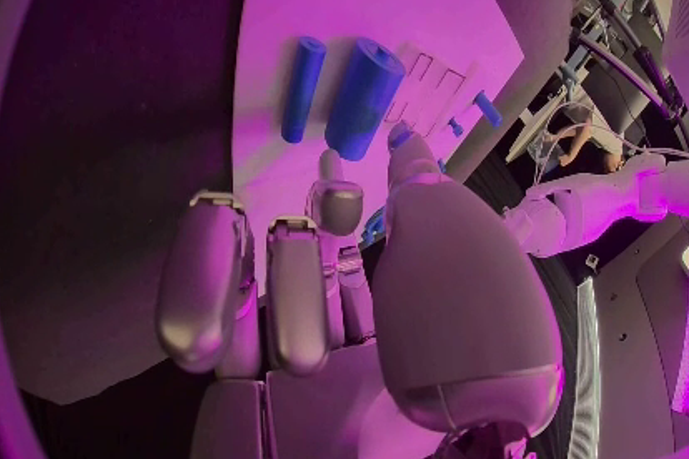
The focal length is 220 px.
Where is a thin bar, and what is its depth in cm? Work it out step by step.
Location: (302, 90)
Opposite edges: (289, 141), (314, 39)
Apparent span = √((314 − 289)² + (141 − 39)²) = 105 px
Actual span ≈ 5.0 cm
Distance = focal length × actual span ÷ apparent span = 220 × 5.0 ÷ 105 = 10.5 cm
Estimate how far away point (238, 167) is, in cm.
13.0
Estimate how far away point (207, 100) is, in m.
0.09
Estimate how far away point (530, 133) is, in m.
1.38
